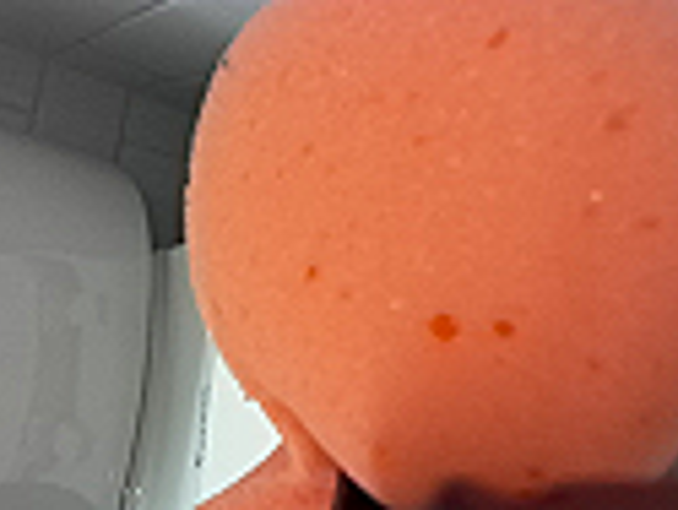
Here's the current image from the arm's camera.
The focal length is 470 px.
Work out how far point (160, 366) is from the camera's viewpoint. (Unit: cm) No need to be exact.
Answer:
That's 32 centimetres.
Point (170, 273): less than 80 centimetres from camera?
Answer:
Yes.
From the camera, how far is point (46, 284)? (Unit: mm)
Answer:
288 millimetres or so.
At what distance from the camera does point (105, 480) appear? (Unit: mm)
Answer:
Somewhere near 307 millimetres.
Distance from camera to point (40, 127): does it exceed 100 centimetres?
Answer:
No.
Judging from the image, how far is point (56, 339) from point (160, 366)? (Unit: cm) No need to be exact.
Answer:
They're about 7 centimetres apart.
